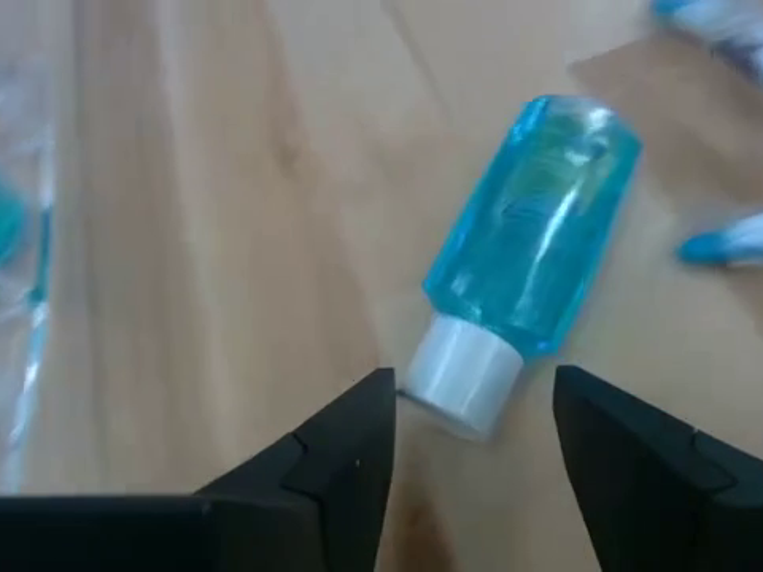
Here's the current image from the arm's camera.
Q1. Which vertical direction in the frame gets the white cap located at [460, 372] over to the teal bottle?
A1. up

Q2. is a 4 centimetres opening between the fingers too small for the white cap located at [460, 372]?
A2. no

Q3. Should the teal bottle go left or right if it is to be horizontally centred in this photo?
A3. left

